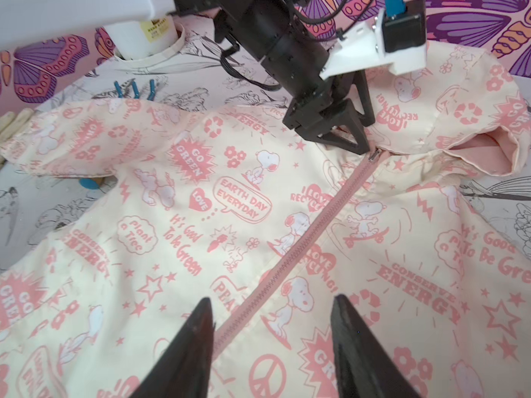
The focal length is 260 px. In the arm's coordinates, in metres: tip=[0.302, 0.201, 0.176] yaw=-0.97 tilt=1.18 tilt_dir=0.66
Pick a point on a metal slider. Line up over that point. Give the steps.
Metal slider: pixel (374, 155)
Spot straight below the gripper: (301, 364)
Gap right in the image ≈ 0.103 m
Gap up in the image ≈ 0.190 m
Image right, in the arm's axes = (cos(yaw), sin(yaw)) = (cos(-0.97), sin(-0.97)) = (0.565, -0.825)
Image up, in the arm's axes = (-sin(yaw), cos(yaw)) = (0.825, 0.565)
Move = gap right × image right + gap up × image up = 0.103 × (0.565, -0.825) + 0.190 × (0.825, 0.565) = (0.215, 0.022) m
Goal = tip + move = (0.302, 0.201) + (0.215, 0.022) = (0.517, 0.223) m
Distance to move = √(0.215² + 0.022²) = 0.216 m
Lined up to begin with (within 0.02 m)? 0.216 ≥ 0.02, so no
